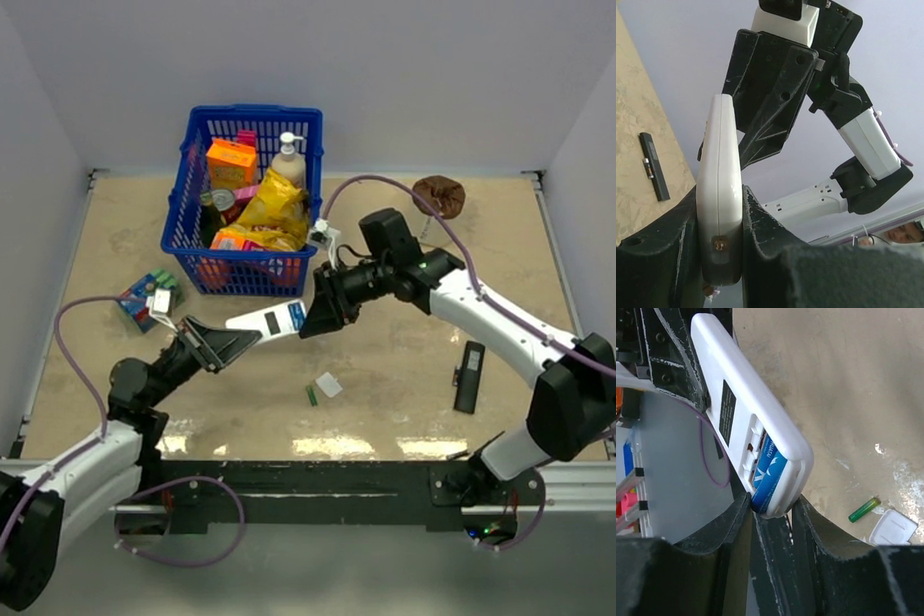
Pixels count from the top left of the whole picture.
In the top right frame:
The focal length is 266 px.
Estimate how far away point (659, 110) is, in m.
0.760
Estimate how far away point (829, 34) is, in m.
0.289
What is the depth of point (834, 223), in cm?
83.9
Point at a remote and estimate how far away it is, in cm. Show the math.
Pixel: (719, 166)
Edge pixels: (696, 190), (741, 190)
Span in the image = 741 − 696 = 45 px
Real span ≈ 1.6 cm
Distance = focal length × real span / span in the image = 266 × 1.6 / 45 = 9.5 cm
